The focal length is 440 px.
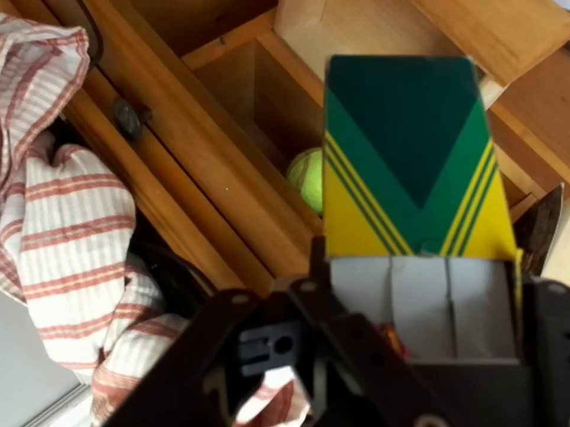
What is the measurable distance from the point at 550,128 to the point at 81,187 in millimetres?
492

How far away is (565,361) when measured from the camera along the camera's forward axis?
8.2 centimetres

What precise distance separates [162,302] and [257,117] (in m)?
0.28

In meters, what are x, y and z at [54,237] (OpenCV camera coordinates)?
(-0.132, 0.014, 0.263)

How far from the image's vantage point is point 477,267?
0.393ft

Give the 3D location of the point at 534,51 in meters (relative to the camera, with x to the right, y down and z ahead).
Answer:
(0.147, -0.096, 0.247)

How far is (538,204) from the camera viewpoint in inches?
13.82

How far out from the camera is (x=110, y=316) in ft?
0.88

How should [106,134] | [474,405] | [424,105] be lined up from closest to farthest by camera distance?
[474,405] → [424,105] → [106,134]

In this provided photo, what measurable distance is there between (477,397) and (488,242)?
0.05 metres

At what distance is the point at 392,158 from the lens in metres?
0.14

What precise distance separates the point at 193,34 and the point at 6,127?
0.27 metres

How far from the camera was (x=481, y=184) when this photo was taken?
0.424 ft

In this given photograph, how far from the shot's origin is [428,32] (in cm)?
34.6

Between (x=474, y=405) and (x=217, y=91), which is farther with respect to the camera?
(x=217, y=91)

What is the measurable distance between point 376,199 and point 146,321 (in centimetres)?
19.3

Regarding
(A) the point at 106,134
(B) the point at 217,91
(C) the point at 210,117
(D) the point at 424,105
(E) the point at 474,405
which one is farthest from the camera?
(B) the point at 217,91

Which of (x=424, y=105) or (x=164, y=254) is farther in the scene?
(x=164, y=254)

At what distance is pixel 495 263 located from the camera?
120 millimetres

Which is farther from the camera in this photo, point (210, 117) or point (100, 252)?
point (210, 117)

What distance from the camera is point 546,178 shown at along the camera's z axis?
0.51m

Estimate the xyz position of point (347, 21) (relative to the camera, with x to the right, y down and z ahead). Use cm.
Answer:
(5.9, -18.1, 40.7)
